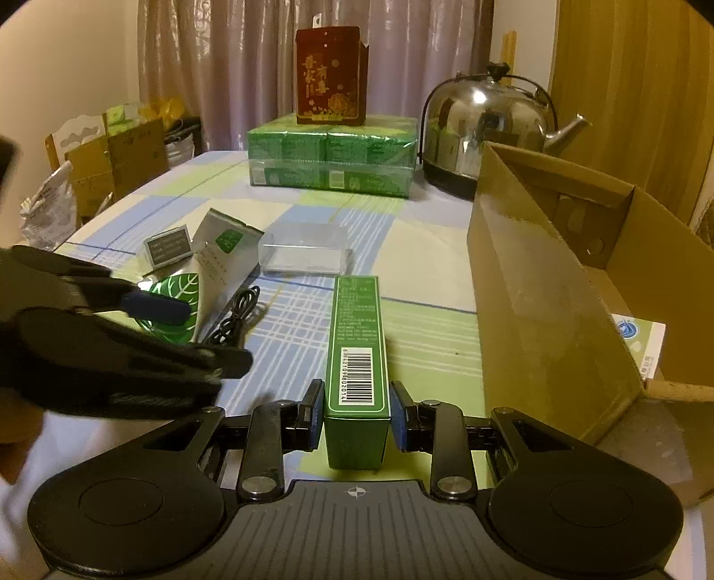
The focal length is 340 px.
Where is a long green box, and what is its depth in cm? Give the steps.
Position in the image: (355, 379)
Edge pixels: (326, 372), (387, 372)
Apparent span = 387 - 326 = 61 px
True span ~ 2.6 cm
Distance from the camera = focal length * true span / apparent span = 340 * 2.6 / 61 = 14.5 cm
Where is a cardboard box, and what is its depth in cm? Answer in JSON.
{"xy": [574, 238], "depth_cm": 34.1}
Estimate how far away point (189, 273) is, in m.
0.246
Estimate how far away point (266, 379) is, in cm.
22.2
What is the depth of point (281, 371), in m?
0.229
